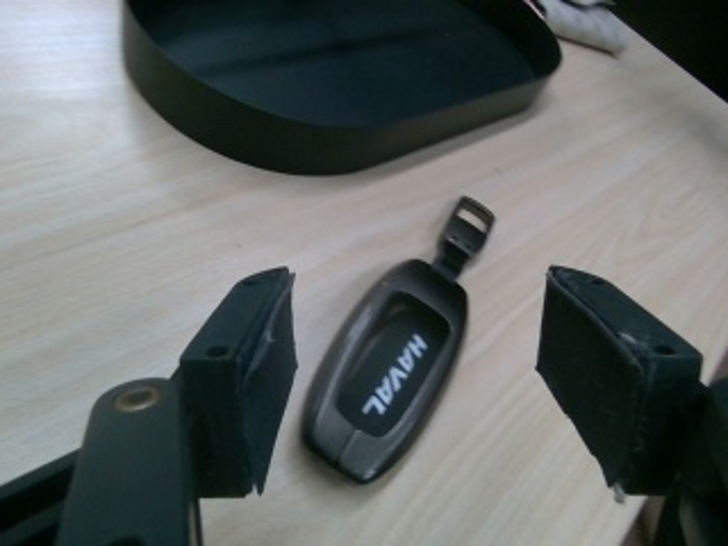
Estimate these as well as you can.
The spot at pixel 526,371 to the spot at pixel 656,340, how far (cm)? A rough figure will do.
13 cm.
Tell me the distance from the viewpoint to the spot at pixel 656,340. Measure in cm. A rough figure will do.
7 cm.
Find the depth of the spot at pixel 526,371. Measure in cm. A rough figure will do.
20 cm.
